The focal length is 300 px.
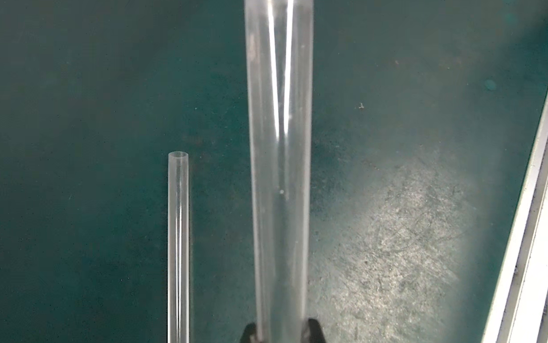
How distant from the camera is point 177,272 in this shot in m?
0.223

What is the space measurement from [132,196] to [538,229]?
13.42 inches

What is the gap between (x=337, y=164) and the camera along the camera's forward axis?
0.844 ft

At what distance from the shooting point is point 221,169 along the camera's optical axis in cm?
24.8

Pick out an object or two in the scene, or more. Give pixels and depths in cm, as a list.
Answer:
- spare tube [178,267]: 22.4 cm

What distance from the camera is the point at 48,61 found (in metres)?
0.262

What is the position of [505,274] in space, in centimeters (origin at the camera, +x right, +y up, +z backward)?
(18.9, -7.9, -24.3)

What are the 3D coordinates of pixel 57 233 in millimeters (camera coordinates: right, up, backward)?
(-162, -43, -225)

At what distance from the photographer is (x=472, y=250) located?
0.809 ft

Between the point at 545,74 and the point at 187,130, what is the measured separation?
1.174 ft

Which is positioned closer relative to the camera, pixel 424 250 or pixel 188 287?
pixel 188 287

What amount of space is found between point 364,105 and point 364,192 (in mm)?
77

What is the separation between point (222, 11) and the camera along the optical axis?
0.955ft

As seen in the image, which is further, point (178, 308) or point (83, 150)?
point (83, 150)

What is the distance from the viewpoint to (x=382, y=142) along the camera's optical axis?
0.874 ft

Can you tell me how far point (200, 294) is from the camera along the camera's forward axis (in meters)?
0.221

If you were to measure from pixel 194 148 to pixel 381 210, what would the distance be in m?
0.163

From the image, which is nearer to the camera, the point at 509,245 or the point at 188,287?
the point at 188,287
